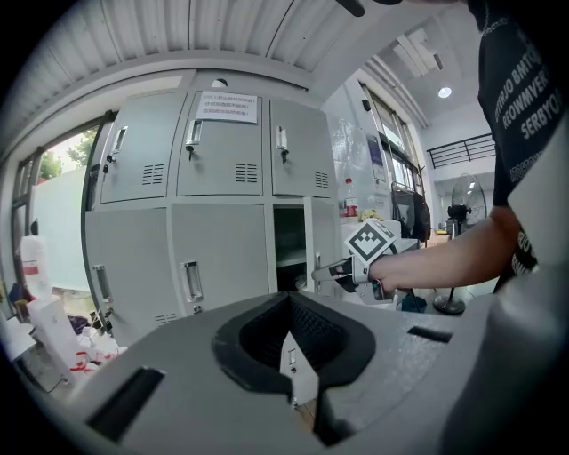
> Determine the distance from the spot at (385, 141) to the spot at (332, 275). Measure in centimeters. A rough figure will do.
About 335 cm, straight-line.
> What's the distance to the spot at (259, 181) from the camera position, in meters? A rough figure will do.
I'd say 0.42 m.
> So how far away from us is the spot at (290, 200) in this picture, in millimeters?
It's 459 mm away.
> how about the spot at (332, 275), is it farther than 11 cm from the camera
yes
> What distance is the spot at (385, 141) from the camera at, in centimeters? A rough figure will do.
Looks like 218 cm.
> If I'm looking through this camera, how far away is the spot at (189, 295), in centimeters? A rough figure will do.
28 cm or so.
